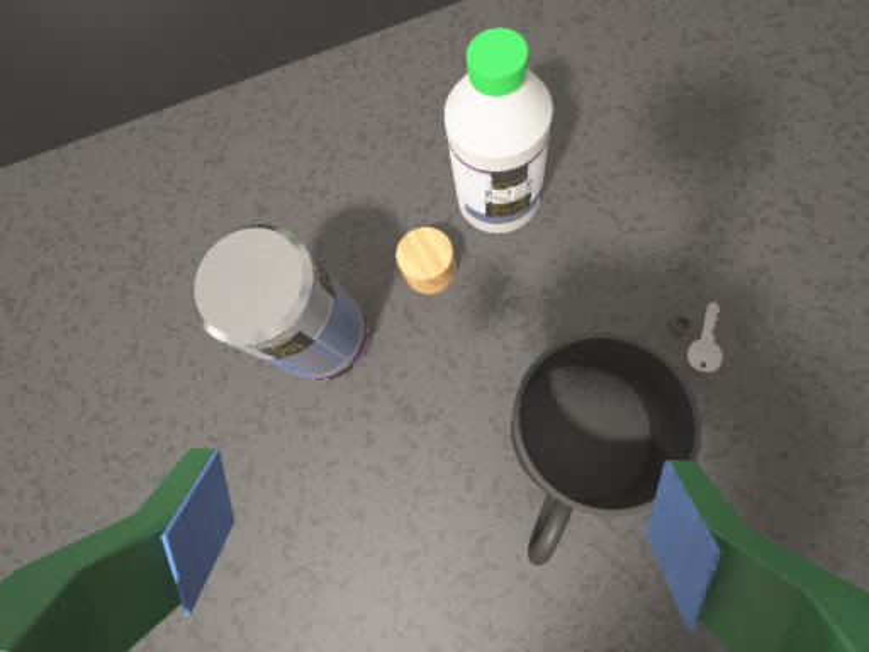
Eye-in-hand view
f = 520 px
Robot, how far are your fingertips from the can located at [279, 304]?
Answer:
roughly 16.2 centimeters
What is the distance between the camera and the key?
Answer:
roughly 34.1 centimeters
How far is the mug in front of your fingers, counting only the gripper's forward direction?
Answer:
roughly 18.0 centimeters
Tell me the horizontal and vertical moves to align the end effector with the bottle.
Answer:
2.8 centimeters to the right; 6.1 centimeters up
Tell me which way, left or right, the TCP should go for the mug.
Answer:
right
The surface at [398, 214] vs the cylinder located at [426, 260], closer to tool tip?
Answer:
the cylinder located at [426, 260]
Tell me how much farther the gripper must advance to line up with the bottle.
Answer:
roughly 20.4 centimeters
Seen from my wrist camera, is the surface at [252, 230] above or below my line, and how far?
Answer:
1.7 centimeters up
